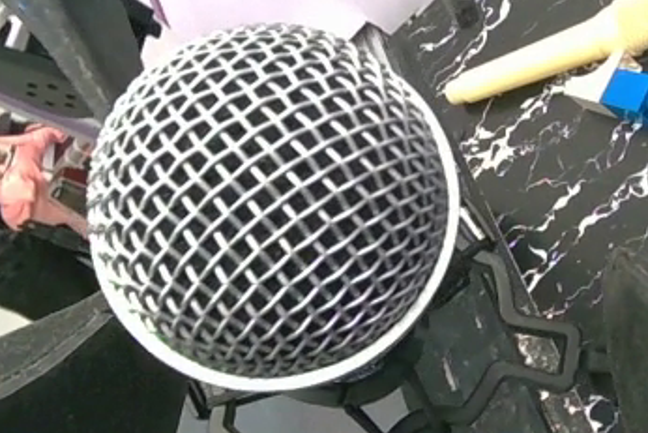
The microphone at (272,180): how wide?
2.0 inches.

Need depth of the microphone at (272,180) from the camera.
3.5 inches.

